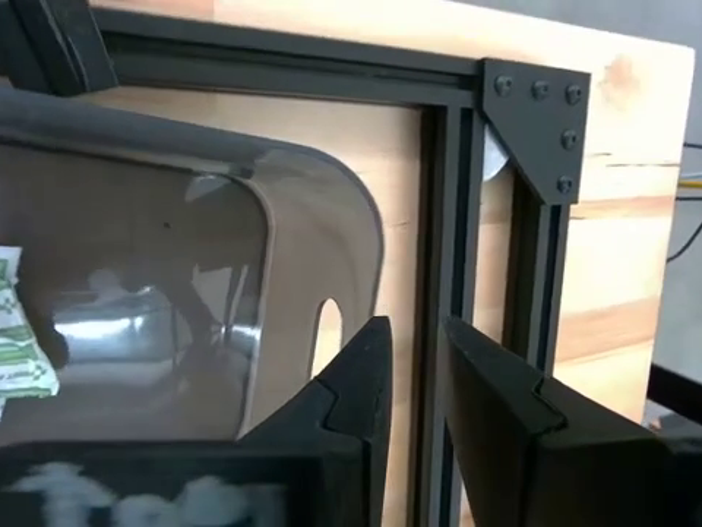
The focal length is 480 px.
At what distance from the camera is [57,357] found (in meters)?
0.174

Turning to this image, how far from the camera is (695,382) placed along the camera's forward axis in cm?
101.0

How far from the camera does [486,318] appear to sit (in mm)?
245

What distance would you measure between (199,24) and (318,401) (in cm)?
13.6

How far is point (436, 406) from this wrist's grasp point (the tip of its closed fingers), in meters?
0.134

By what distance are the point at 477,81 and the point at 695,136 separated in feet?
5.377

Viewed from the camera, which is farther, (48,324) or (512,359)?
(48,324)

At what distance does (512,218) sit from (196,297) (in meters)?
0.155

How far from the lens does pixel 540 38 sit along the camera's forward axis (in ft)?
0.755

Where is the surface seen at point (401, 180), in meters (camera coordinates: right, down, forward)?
(0.023, -0.037, 0.214)

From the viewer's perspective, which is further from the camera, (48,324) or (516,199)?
(516,199)

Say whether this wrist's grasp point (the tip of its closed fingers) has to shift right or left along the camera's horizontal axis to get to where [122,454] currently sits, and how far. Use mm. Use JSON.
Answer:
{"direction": "left", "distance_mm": 34}

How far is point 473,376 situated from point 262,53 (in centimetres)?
13.6

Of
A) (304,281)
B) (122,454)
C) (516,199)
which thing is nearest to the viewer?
(122,454)

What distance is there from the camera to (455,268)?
0.703 feet

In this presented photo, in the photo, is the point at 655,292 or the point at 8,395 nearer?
the point at 8,395

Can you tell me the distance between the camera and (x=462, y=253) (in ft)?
0.693

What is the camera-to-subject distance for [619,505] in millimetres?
41

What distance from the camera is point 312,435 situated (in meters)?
0.059

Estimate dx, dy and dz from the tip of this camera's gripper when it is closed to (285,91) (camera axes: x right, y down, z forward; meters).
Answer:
(-0.040, -0.080, 0.065)

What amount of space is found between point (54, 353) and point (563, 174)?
0.222 meters

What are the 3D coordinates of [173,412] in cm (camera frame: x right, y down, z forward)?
(-7.1, 6.0, 19.5)

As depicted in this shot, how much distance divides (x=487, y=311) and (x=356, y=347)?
172 millimetres

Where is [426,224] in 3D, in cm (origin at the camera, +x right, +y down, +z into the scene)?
(3.5, -1.8, 21.9)

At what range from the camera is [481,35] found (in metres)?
0.218

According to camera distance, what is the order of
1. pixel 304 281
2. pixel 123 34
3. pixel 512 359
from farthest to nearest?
1. pixel 304 281
2. pixel 123 34
3. pixel 512 359

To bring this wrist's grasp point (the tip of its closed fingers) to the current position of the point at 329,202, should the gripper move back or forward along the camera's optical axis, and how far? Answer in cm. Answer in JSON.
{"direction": "forward", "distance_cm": 9.1}
